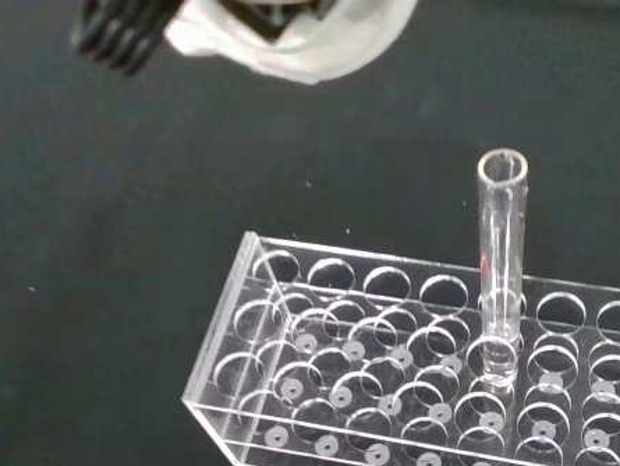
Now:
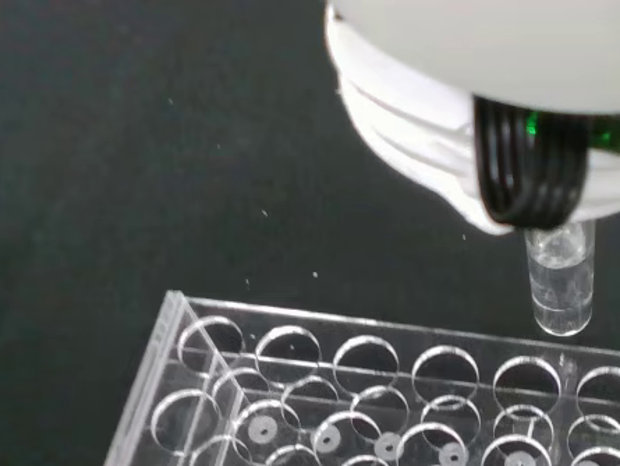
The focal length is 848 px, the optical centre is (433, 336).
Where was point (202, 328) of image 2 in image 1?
[267, 261]
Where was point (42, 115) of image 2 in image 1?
[134, 98]
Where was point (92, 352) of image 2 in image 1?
[176, 282]
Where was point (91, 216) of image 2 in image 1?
[174, 179]
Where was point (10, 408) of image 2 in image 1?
[114, 321]
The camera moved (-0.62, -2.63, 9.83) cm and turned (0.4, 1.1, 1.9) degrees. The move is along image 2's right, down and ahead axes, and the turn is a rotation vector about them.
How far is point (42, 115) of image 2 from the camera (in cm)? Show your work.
Same point in image 1: (134, 98)
Lens distortion: small
Corrected for the turn = (134, 98) rotated by (-0.4, -1.1, -1.9) degrees = (108, 113)
Disparity in x = 108 - 42 = 66 px
Pixels from centre = 108 - 433 = -325 px
Depth = (focal length * move right - pixels from centre * move ahead) / disparity = (848 * (-0.62) - (-325) * 9.83) / 66 = (-525.76 - (-3194.75)) / 66 = 2668.99 / 66 = 40.4 cm
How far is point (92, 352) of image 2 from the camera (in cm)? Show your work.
Same point in image 1: (176, 282)
Lens distortion: small
Corrected for the turn = (176, 282) rotated by (-0.4, -1.1, -1.9) degrees = (157, 296)
Disparity in x = 157 - 92 = 65 px
Pixels from centre = 157 - 433 = -276 px
Depth = (focal length * move right - pixels from centre * move ahead) / disparity = (848 * (-0.62) - (-276) * 9.83) / 65 = (-525.76 - (-2713.08)) / 65 = 2187.32 / 65 = 33.7 cm
